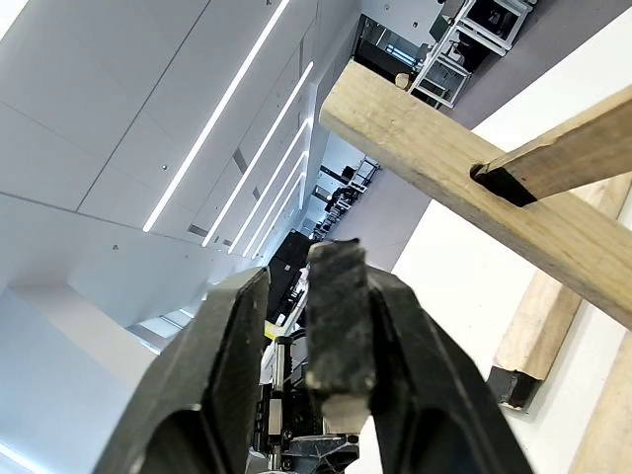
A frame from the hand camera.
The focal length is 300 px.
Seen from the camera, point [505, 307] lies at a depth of 306 mm.
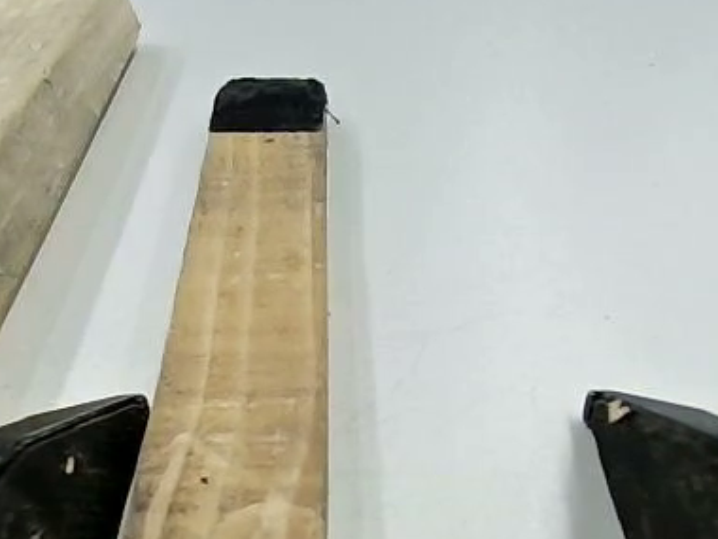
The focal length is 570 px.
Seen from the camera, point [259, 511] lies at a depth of 78 mm.
